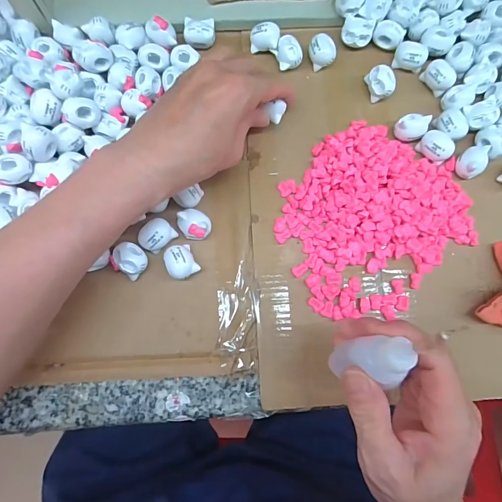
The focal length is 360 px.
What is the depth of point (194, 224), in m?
0.27
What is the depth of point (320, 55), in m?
0.30
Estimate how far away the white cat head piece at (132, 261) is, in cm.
26.8
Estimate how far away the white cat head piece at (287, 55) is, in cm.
30.5
